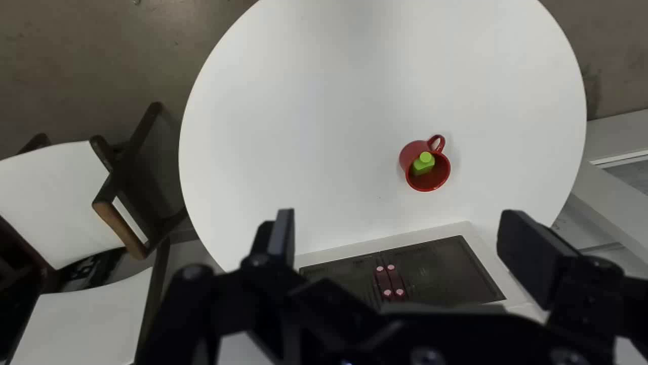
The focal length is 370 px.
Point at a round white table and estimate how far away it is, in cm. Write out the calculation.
Position in the image: (304, 127)
Edges: (180, 141), (584, 104)
Size in pixels = √((584 - 180)² + (141 - 104)²) = 406 px
True size ≈ 86.2 cm
Distance from the camera = focal length × true size / size in pixels = 370 × 86.2 / 406 = 78.6 cm
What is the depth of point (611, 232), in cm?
107.5
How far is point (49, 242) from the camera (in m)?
1.266
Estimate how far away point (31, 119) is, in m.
1.657
